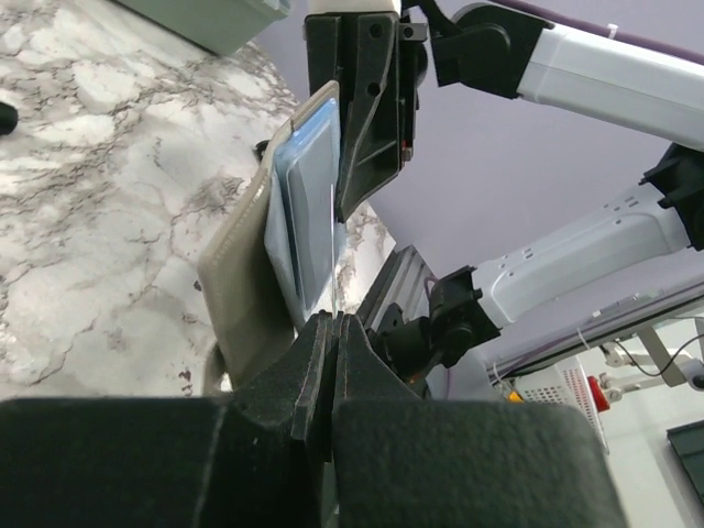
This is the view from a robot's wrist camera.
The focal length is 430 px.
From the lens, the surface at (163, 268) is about 33.6 centimeters away.
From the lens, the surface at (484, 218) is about 75.6 centimeters away.
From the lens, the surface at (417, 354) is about 50.8 centimeters away.
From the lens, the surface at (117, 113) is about 37.4 centimeters away.
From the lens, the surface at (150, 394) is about 27.9 centimeters away.
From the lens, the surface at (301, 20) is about 69.8 centimeters away.
